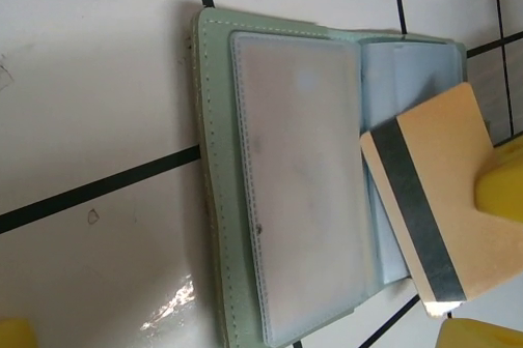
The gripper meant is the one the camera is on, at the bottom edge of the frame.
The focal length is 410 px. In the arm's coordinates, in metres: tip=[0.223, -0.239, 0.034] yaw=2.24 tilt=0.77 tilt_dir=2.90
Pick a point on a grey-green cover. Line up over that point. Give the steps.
Grey-green cover: pixel (216, 196)
Spot straight below the gripper: (174, 306)
Error right in the picture ≈ 0.011 m
Error up in the picture ≈ 0.031 m
Picture right, in the arm's axes = (cos(yaw), sin(yaw)) = (cos(2.24), sin(2.24)) = (-0.620, 0.784)
Picture up, in the arm's axes = (-sin(yaw), cos(yaw)) = (-0.784, -0.620)
Move = error right × picture right + error up × picture up = 0.011 × (-0.620, 0.784) + 0.031 × (-0.784, -0.620) = (-0.031, -0.011) m
New position = tip + move = (0.223, -0.239) + (-0.031, -0.011) = (0.192, -0.250) m
Length of the move = √((-0.031)² + (-0.011)²) = 0.033 m
Already lined up (within 0.02 m)? 0.033 ≥ 0.02, so no
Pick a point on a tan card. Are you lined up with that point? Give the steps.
Tan card: pixel (444, 211)
Spot straight below the gripper: (174, 306)
Error right in the picture ≈ 0.115 m
Error up in the picture ≈ 0.023 m
Picture right, in the arm's axes = (cos(yaw), sin(yaw)) = (cos(2.24), sin(2.24)) = (-0.620, 0.784)
Picture up, in the arm's axes = (-sin(yaw), cos(yaw)) = (-0.784, -0.620)
Move = error right × picture right + error up × picture up = 0.115 × (-0.620, 0.784) + 0.023 × (-0.784, -0.620) = (-0.089, 0.076) m
New position = tip + move = (0.223, -0.239) + (-0.089, 0.076) = (0.134, -0.163) m
Length of the move = √((-0.089)² + 0.076²) = 0.117 m
Lined up (within 0.02 m)? 0.117 ≥ 0.02, so no
